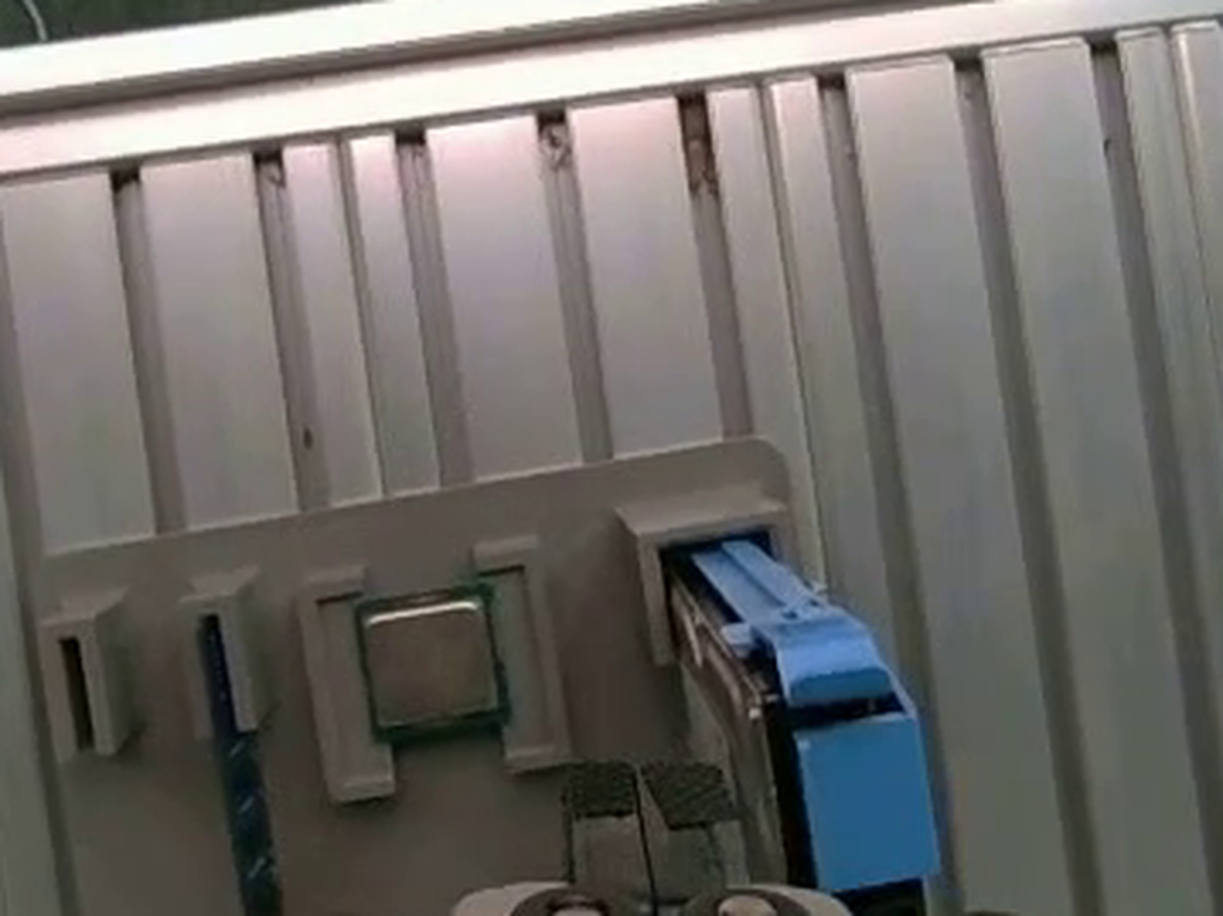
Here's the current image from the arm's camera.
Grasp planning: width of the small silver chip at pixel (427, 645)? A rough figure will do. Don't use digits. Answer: Three centimetres.
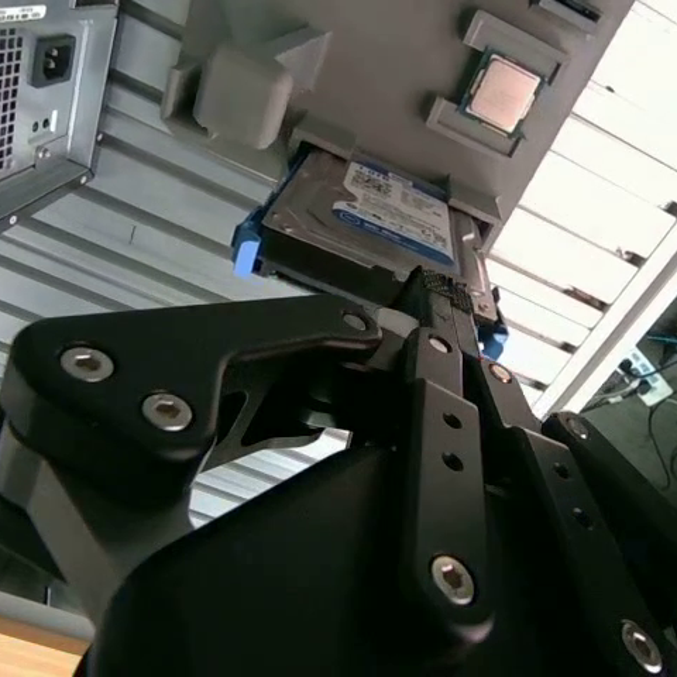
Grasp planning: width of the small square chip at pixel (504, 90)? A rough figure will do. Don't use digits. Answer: Three centimetres.
